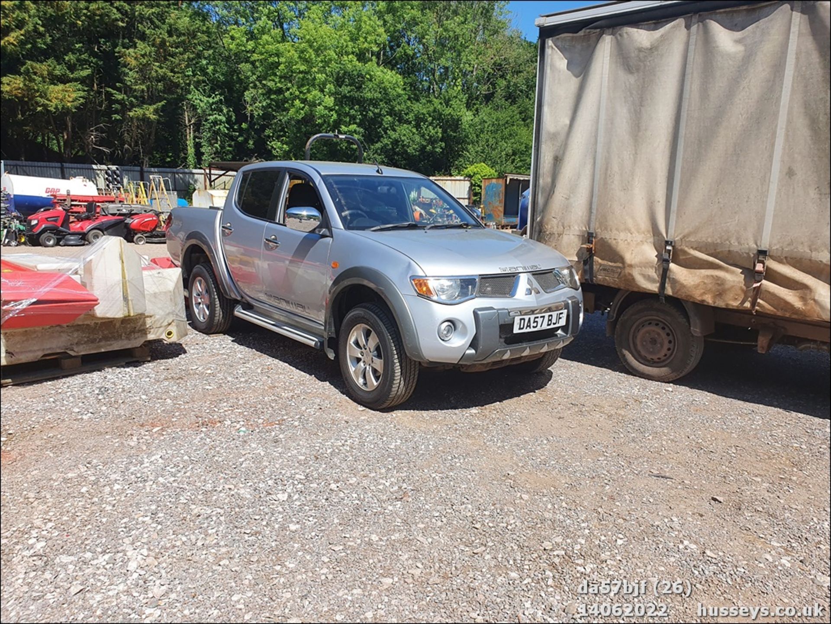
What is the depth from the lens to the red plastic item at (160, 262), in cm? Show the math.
Edge pixels: (146, 264), (176, 264)
Real size across the line of sight ≈ 33.0 cm
Size in the image = 176 - 146 = 30 px
Focal length ≈ 610 px
Distance from the camera = focal length * real size / size in the image = 610 * 33.0 / 30 = 671.0 cm
